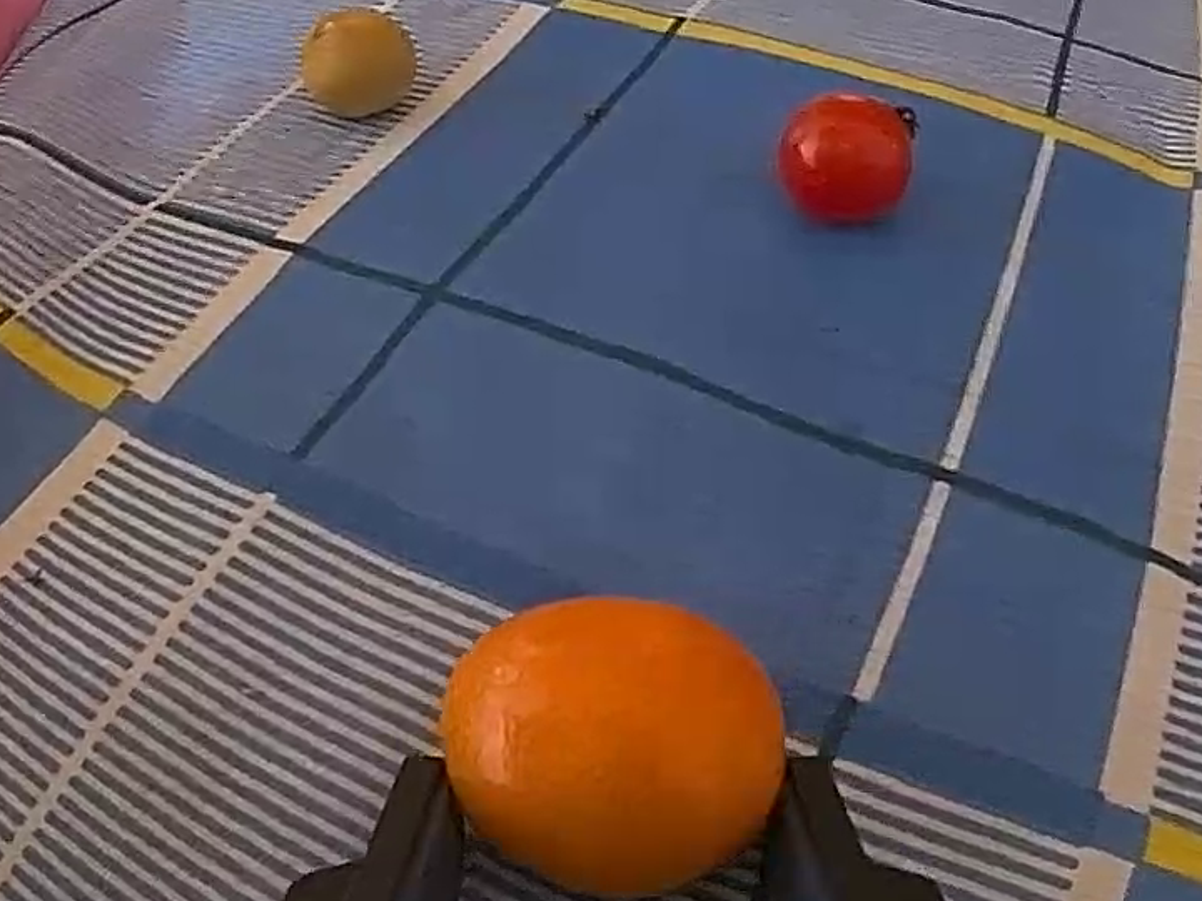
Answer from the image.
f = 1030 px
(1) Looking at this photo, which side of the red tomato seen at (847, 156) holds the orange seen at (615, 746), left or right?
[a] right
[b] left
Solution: [b]
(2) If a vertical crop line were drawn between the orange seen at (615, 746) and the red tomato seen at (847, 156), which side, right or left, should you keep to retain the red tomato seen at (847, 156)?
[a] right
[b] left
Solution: [a]
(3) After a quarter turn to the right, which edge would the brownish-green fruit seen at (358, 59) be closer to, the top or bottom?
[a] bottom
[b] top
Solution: [b]
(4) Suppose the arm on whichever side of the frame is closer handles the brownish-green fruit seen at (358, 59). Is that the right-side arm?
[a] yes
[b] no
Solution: [b]
